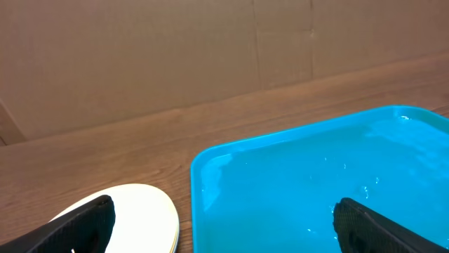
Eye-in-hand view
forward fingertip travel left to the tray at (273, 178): 19.1 cm.
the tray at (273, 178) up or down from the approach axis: Down.
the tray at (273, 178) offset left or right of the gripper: Right: 6.9 cm.
